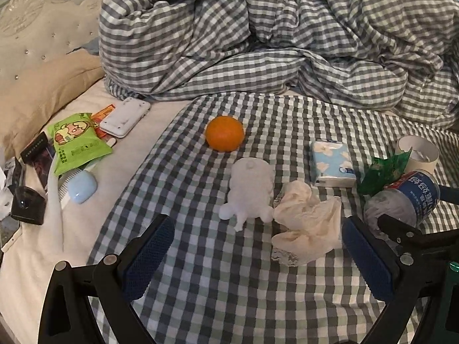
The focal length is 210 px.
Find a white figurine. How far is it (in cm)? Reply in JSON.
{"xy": [250, 193], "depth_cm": 20.4}
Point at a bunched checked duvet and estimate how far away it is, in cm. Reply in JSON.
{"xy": [282, 31], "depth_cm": 34.9}
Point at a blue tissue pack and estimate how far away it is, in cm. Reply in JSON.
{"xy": [332, 165], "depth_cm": 24.7}
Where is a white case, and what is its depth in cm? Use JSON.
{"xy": [124, 117], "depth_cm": 31.7}
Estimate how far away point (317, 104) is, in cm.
37.3
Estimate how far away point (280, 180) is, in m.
0.25
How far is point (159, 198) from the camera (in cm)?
21.2
